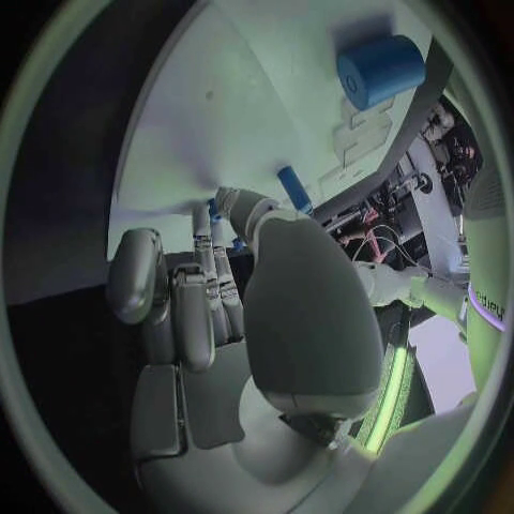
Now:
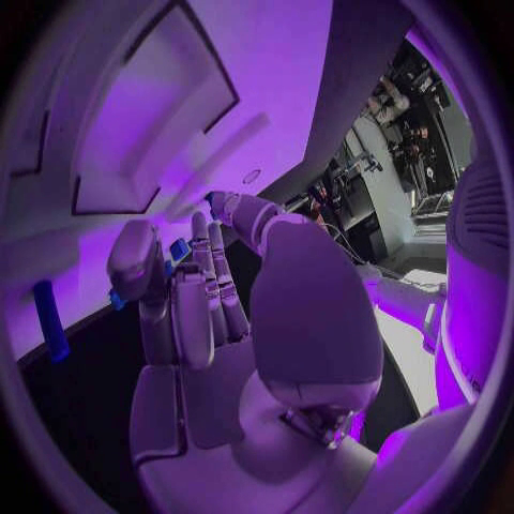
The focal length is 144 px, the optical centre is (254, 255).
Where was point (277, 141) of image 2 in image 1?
[373, 157]
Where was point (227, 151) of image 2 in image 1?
[360, 157]
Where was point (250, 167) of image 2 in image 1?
[358, 168]
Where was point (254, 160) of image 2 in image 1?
[361, 164]
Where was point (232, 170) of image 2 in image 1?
[354, 167]
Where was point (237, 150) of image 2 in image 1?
[362, 157]
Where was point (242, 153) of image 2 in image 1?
[361, 159]
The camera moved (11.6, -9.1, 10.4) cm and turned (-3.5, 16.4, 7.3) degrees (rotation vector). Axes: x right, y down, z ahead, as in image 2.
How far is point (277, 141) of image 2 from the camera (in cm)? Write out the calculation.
Match in image 1: (373, 157)
Lens distortion: too large to triangulate
Estimated depth: about 12.9 cm
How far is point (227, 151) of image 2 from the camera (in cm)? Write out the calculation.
Match in image 1: (360, 157)
Lens distortion: too large to triangulate
Estimated depth: about 9.6 cm
